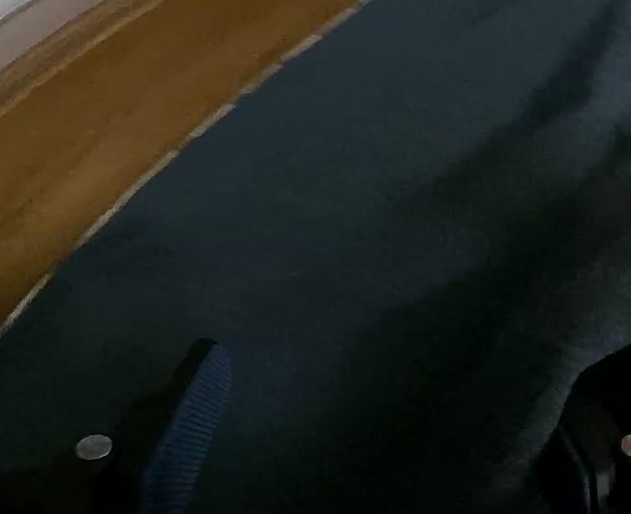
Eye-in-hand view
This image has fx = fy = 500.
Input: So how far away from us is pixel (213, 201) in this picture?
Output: About 8.0 inches.
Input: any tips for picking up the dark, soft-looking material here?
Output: pinch a raised fold or an edge gently and lift slowly so it doesn't slip or bunch up.
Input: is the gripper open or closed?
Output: it looks open, with its two fingers spread well apart.
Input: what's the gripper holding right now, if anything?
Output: it doesn't seem to be gripping anything, there's just dark fabric-like material beneath it.
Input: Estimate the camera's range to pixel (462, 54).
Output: About 9.8 inches.
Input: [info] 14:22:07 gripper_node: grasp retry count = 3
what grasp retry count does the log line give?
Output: the log gives a grasp retry count of 3.
